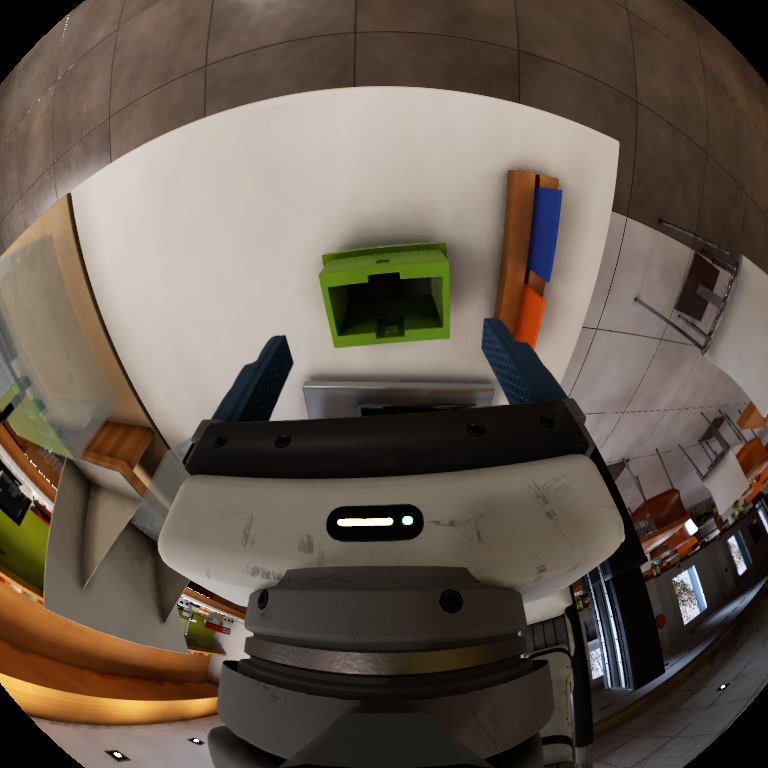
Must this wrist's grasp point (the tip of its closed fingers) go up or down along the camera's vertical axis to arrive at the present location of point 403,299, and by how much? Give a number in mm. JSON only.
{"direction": "up", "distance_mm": 50}

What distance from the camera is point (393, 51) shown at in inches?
19.63

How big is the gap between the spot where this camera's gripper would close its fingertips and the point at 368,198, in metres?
0.132

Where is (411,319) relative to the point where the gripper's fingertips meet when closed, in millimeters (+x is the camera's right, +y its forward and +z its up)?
(20, 56, 24)

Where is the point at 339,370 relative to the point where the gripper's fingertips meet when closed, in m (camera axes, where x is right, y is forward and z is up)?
(-0.048, 0.148, -0.010)

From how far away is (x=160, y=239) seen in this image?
8.29 inches

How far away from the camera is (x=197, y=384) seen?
0.326m

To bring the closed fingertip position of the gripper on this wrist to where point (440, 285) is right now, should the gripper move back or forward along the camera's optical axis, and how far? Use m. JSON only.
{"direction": "forward", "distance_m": 0.031}

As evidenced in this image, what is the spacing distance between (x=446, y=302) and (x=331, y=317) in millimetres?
80

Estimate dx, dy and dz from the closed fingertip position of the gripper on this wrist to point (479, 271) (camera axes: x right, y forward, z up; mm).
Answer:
(85, 77, 76)

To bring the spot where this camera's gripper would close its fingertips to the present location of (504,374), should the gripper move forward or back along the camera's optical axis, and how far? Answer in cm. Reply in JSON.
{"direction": "back", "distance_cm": 3.4}

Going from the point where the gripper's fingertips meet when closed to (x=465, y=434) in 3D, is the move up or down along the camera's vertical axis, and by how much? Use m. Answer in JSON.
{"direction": "down", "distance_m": 0.037}

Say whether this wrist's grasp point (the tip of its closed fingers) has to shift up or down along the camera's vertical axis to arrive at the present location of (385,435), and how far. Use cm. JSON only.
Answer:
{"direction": "down", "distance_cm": 3.7}

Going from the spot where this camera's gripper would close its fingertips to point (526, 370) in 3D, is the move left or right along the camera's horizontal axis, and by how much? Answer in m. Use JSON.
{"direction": "right", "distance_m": 0.058}

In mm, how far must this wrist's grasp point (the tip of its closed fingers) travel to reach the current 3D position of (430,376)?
160

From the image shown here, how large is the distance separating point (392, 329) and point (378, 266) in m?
0.059

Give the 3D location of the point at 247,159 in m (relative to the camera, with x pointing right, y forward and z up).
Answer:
(-0.114, 0.176, 0.187)

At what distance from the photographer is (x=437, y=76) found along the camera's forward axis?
1.828 ft

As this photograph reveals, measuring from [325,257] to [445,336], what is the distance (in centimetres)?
11.0

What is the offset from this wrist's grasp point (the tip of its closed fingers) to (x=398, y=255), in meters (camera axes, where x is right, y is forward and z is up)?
(0.010, 0.036, 0.068)
